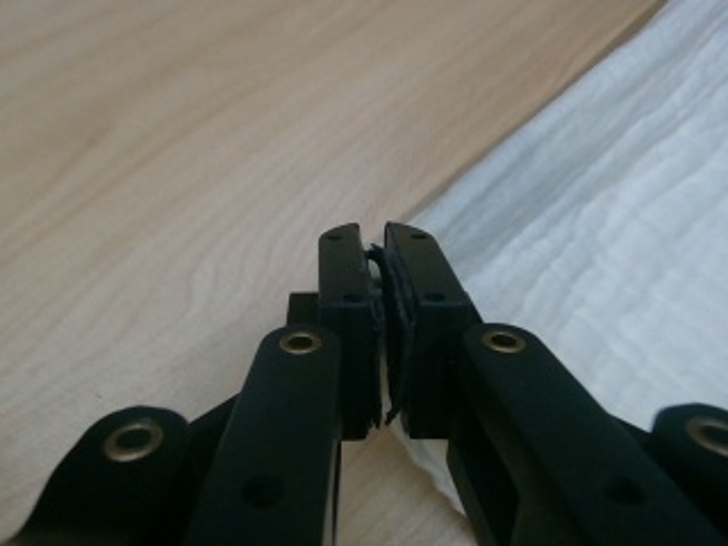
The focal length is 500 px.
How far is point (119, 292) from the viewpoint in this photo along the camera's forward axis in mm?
152

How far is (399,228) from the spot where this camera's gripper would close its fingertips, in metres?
0.013

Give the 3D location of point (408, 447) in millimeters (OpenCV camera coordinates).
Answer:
(12, 48, 138)

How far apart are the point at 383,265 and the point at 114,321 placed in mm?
91

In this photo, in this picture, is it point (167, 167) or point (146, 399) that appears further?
point (167, 167)

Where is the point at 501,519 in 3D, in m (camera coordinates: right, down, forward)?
(0.018, 0.033, 0.067)

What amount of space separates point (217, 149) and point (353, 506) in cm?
12.8

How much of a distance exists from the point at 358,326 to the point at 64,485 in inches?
1.85

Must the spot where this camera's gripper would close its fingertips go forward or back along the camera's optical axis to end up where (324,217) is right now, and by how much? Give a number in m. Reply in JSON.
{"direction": "forward", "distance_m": 0.057}

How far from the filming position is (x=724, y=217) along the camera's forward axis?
18.1 cm

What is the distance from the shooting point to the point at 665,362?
156 millimetres

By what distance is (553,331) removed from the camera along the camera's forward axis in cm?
15.8

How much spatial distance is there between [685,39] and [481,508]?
0.236 m

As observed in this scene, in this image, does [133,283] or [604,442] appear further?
[133,283]

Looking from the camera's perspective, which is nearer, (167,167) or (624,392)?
(624,392)

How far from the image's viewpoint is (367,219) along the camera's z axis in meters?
0.170

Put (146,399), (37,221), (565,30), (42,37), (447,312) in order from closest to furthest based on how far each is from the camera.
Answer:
(447,312)
(146,399)
(37,221)
(42,37)
(565,30)

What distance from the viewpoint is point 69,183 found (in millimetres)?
167

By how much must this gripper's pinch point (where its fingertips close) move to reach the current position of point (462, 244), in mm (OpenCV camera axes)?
(29, -12, 56)

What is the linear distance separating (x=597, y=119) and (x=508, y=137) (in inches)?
1.49

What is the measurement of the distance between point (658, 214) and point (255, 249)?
0.141 m

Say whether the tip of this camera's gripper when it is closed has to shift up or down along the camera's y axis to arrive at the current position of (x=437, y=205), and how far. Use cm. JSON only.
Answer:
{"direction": "up", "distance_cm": 2.5}

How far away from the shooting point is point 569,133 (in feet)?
0.632

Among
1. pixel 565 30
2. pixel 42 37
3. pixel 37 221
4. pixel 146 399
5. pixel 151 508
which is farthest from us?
pixel 565 30

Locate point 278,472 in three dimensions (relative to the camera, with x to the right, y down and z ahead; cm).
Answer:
(-0.9, 2.1, 5.2)

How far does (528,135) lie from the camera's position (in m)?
0.190

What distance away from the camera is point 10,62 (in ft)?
0.619
